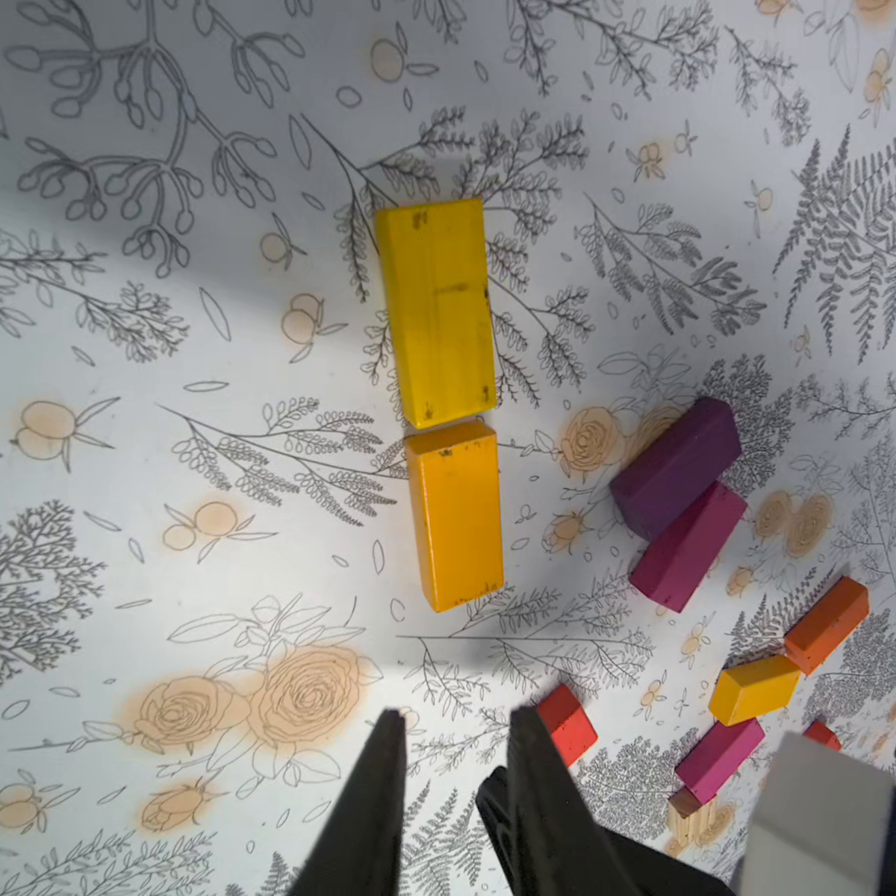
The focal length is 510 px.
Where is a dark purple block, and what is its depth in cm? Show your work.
Position in the image: (679, 464)
Edges: (654, 441), (702, 491)
Span in the image = sqrt((702 - 654)^2 + (491 - 441)^2) = 69 px
Real span ≈ 3.1 cm
Distance from the camera = focal length * real span / span in the image = 510 * 3.1 / 69 = 22.9 cm
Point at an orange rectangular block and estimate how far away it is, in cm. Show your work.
Position in the image: (844, 608)
Edges: (792, 661), (864, 586)
Span in the image = sqrt((864 - 792)^2 + (661 - 586)^2) = 104 px
Real span ≈ 6.6 cm
Distance from the camera = focal length * real span / span in the image = 510 * 6.6 / 104 = 32.4 cm
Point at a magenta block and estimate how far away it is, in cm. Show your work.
Position in the image: (724, 748)
Edges: (688, 788), (751, 719)
Span in the image = sqrt((751 - 688)^2 + (788 - 719)^2) = 93 px
Real span ≈ 5.8 cm
Distance from the camera = focal length * real span / span in the image = 510 * 5.8 / 93 = 31.8 cm
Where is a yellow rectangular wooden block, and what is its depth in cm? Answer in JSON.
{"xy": [431, 237], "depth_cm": 13.8}
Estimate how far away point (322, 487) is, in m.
0.164
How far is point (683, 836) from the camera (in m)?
0.365
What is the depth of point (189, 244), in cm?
12.8
